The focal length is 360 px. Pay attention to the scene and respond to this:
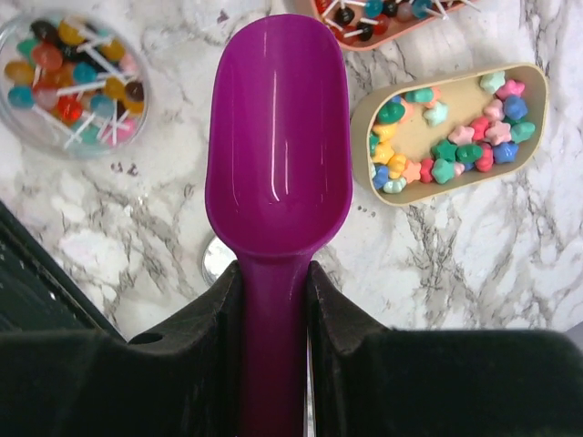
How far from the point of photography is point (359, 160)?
0.313 meters

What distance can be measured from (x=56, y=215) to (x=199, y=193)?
112 mm

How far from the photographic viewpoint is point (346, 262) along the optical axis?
38.4cm

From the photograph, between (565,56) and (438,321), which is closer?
(565,56)

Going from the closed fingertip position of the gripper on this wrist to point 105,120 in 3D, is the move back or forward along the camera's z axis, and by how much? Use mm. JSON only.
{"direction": "forward", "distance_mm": 84}

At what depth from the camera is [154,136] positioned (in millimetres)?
280

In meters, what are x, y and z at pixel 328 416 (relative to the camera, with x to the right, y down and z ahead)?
(0.007, 0.037, 0.068)

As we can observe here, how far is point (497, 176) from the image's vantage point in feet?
1.143

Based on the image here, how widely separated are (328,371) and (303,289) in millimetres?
65

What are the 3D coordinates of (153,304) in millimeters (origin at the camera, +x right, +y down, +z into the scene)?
(-132, 78, 333)

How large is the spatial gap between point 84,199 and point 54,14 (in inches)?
5.30

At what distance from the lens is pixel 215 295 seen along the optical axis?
0.346ft

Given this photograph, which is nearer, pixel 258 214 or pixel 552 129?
pixel 258 214

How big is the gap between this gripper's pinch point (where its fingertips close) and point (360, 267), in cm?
25.6

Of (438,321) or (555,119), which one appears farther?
(438,321)

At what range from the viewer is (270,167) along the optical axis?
0.148 meters

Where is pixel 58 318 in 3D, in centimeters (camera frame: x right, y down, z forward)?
(-20.7, 8.6, 31.1)

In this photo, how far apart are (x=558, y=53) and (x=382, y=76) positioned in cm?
20.7

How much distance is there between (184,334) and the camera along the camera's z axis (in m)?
0.077

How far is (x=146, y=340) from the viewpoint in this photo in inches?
2.89

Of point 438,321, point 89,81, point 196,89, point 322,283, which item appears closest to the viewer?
point 322,283

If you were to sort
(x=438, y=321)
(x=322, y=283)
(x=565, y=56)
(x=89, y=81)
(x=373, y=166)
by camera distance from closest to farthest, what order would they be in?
1. (x=322, y=283)
2. (x=89, y=81)
3. (x=373, y=166)
4. (x=565, y=56)
5. (x=438, y=321)

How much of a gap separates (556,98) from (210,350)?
467 millimetres

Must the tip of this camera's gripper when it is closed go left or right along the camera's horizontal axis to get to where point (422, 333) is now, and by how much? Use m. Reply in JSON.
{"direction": "right", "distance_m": 0.018}

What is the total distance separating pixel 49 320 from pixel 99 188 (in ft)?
0.429

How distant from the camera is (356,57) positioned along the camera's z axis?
1.001ft

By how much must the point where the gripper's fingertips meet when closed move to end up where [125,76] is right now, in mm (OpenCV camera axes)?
(-101, -111, 75)
